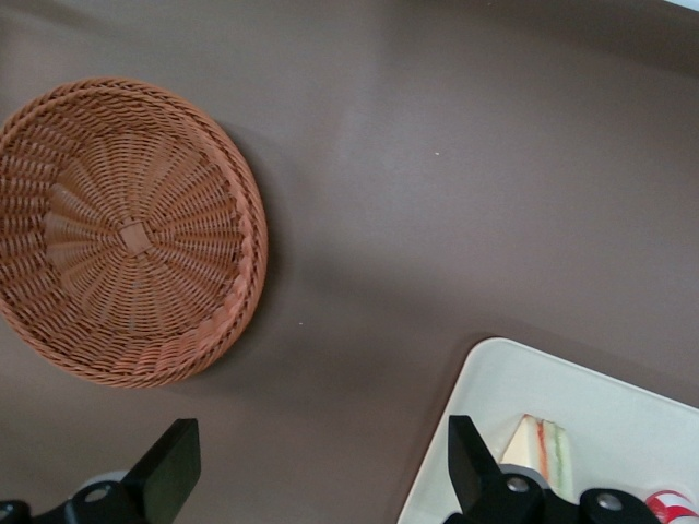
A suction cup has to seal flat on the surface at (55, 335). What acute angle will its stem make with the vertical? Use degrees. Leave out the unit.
60
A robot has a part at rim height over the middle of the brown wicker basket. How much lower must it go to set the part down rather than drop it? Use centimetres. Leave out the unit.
5
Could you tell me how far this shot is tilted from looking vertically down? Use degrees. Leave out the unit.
9
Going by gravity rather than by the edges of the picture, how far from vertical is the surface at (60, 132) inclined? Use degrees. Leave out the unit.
31
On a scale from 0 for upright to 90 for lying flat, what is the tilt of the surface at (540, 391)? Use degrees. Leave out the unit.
90
